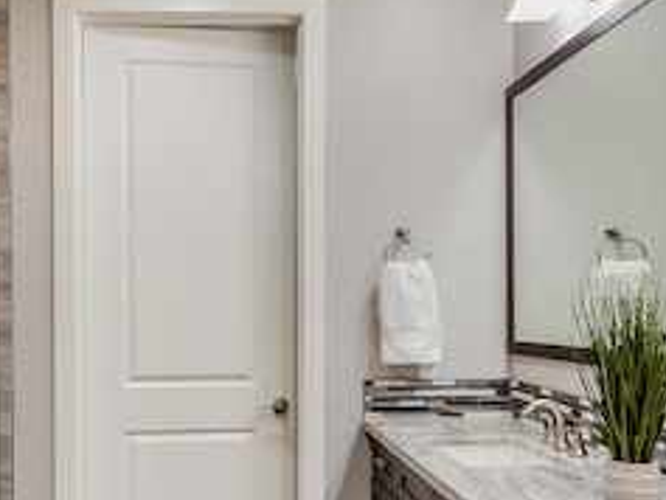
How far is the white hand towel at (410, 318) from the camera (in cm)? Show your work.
Edge pixels: (406, 259), (414, 367)
Actual span ≈ 38.4 cm
Span in the image = sqrt((414 - 406)^2 + (367 - 259)^2) = 108 px
Focal length ≈ 830 px
Depth = focal length * actual span / span in the image = 830 * 38.4 / 108 = 295.1 cm
